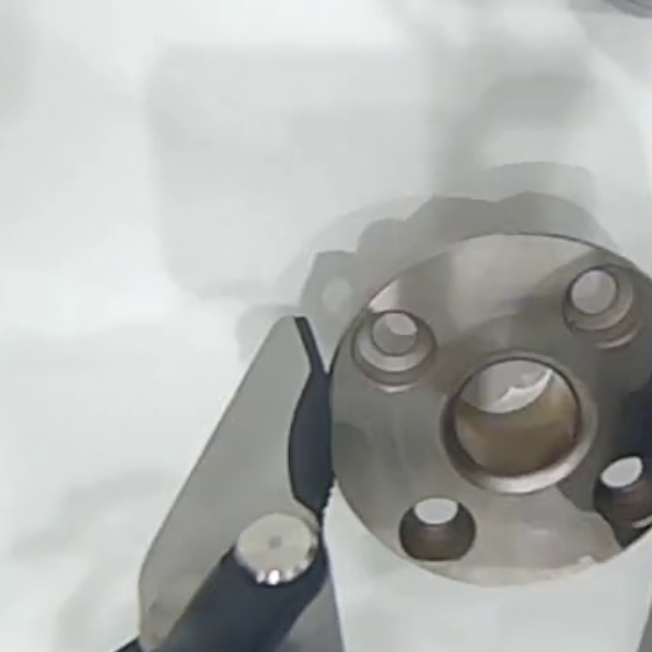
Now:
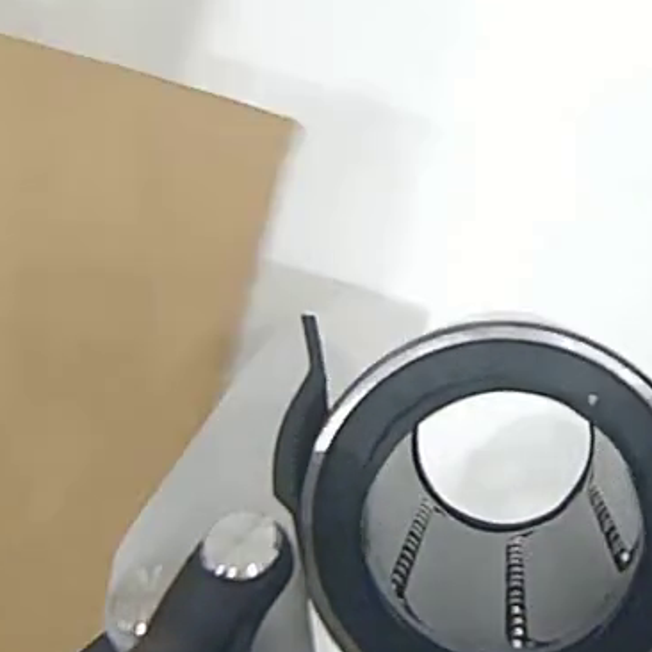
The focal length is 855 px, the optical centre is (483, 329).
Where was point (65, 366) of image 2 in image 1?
out of view
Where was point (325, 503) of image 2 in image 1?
moved
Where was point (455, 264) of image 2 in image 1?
out of view
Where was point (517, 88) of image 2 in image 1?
out of view
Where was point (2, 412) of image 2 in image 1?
out of view
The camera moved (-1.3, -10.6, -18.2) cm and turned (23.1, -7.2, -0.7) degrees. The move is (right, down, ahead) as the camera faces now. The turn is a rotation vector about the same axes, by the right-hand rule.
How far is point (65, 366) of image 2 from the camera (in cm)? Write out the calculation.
Same point in image 1: out of view, so can't triangulate
Depth by eye ≈ 17.1 cm
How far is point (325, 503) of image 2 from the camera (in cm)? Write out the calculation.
Same point in image 1: it moved, so can't triangulate
Depth by eye ≈ 10.6 cm
